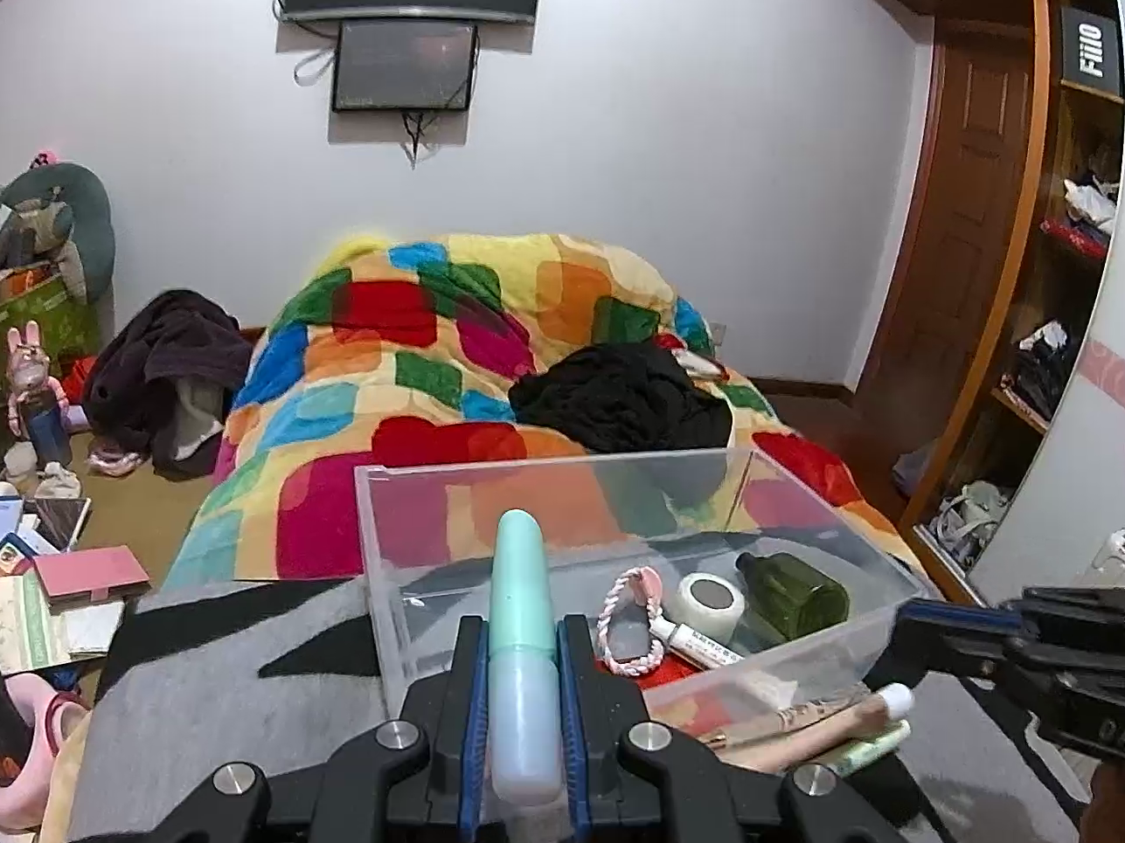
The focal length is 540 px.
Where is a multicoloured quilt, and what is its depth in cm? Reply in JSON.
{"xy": [392, 361], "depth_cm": 70.1}
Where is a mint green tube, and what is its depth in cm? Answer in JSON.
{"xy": [524, 680], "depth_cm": 9.8}
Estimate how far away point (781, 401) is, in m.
2.20
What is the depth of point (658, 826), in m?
0.07
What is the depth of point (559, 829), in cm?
18.5
